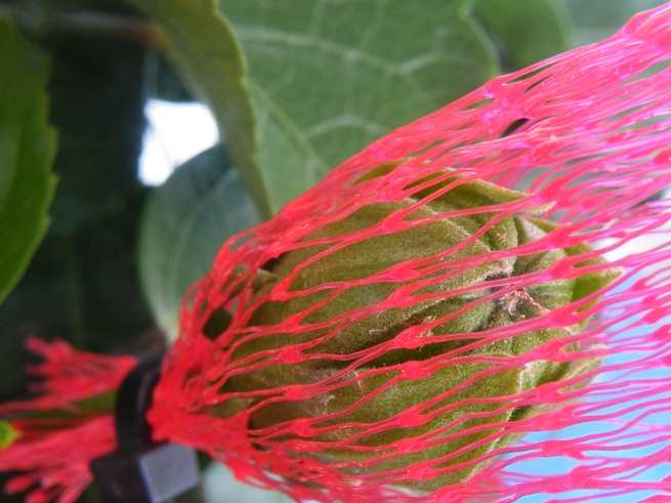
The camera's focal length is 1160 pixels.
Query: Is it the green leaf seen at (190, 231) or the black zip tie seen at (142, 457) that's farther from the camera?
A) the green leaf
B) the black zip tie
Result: A
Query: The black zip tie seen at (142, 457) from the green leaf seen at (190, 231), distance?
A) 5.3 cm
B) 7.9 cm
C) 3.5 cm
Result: C
